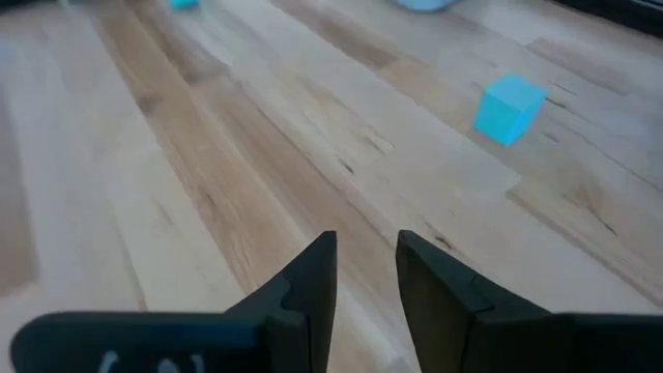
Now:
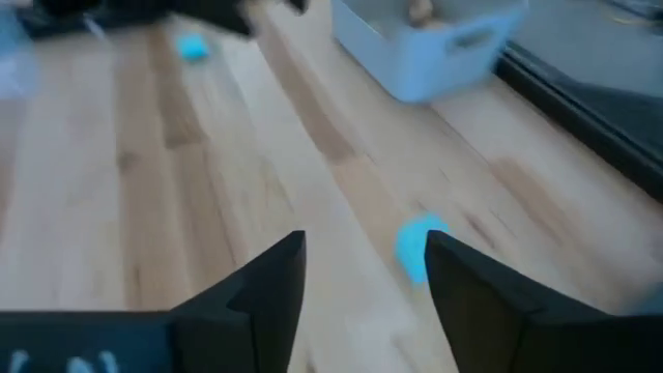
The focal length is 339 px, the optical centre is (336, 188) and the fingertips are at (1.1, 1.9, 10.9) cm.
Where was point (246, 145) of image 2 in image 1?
[275, 67]
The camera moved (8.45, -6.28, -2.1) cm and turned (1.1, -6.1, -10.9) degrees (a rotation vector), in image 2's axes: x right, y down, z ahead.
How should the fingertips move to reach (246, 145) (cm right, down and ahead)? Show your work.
In image 1: (275, 67)
Lens distortion: small
Without the rotation = (275, 67) rotated by (-1.1, 6.1, 10.9) degrees = (335, 70)
Shift in x = 335 - 246 = 89 px
Pixels from centre = 335 - 336 = -1 px
Depth = (focal length * move right - pixels from centre * move ahead) / shift = (339 * 8.45 - (-1) * (-2.1)) / 89 = (2864.55 - 2.1) / 89 = 2862.45 / 89 = 32.2 cm
Right of the camera = (x - centre x) * depth / focal length = (246 - 336) * 32.2 / 339 = -8.5 cm
Down from the camera = (y - centre y) * depth / focal length = (145 - 188) * 32.2 / 339 = -4.1 cm
Offset = (right, down, depth) - fingertips = (-8.5, -4.1, 32.2) - (1.1, 1.9, 10.9) = (-9.6, -6.0, 21.3) cm
If I closed now, would that point be between the fingertips? no
